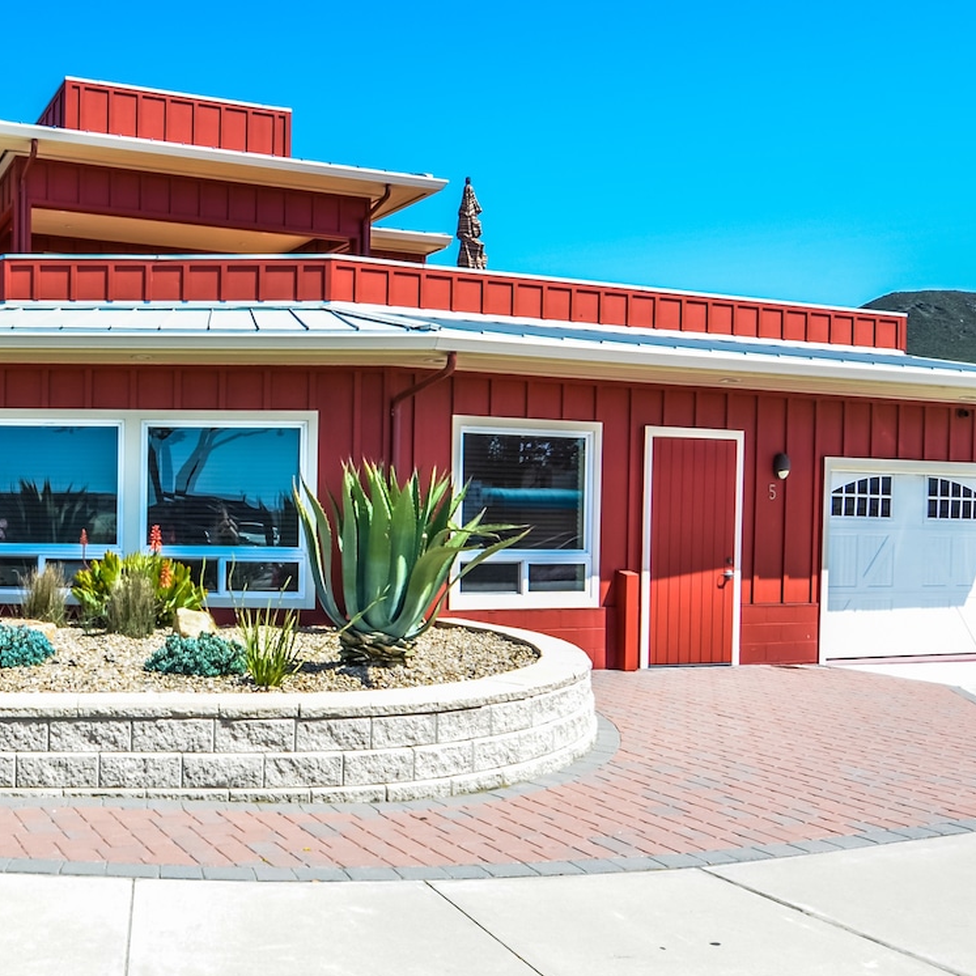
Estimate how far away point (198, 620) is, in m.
8.281
